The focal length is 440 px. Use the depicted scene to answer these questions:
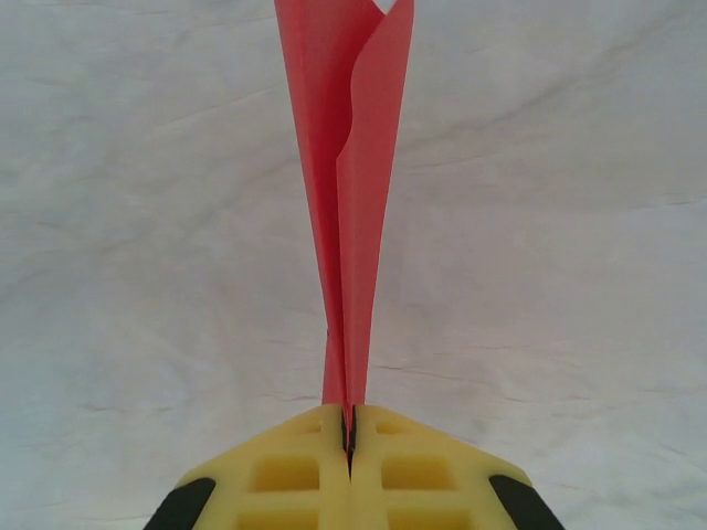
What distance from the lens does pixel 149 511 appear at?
0.210m

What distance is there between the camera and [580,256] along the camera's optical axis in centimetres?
19.7

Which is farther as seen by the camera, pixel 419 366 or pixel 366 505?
pixel 419 366

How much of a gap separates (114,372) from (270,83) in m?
0.173

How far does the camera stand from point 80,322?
23.0 centimetres

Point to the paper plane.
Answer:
(351, 199)

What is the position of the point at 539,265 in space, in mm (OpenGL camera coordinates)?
(89, 0, -199)

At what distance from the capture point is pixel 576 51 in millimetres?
209

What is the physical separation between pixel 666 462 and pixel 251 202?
0.727ft

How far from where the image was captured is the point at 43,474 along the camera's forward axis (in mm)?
221

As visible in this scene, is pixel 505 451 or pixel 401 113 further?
pixel 401 113

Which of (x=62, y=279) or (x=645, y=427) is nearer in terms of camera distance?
(x=645, y=427)

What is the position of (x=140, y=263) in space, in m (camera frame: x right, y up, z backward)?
(-0.109, 0.002, -0.229)

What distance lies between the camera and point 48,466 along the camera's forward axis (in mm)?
221

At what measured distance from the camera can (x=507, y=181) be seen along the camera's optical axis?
20.6cm

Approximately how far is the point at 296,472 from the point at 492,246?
159 millimetres

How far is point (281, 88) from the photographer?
0.230 m

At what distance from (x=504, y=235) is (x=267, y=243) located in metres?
0.115
